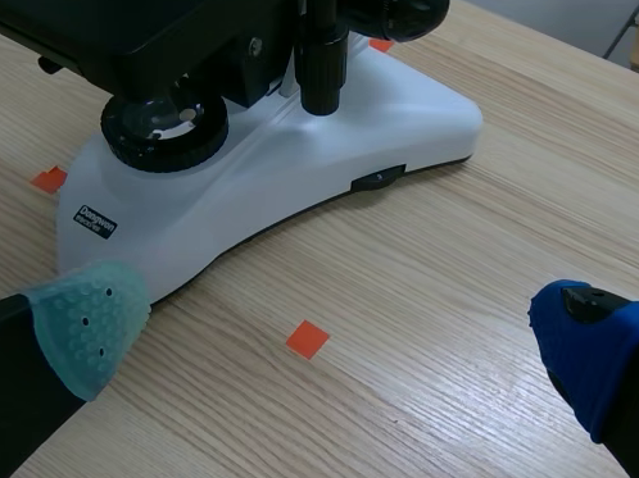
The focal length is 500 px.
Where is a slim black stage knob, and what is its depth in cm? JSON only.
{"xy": [321, 60], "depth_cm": 24.7}
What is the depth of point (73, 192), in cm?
26.6
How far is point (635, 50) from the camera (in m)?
0.983
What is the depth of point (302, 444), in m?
0.269
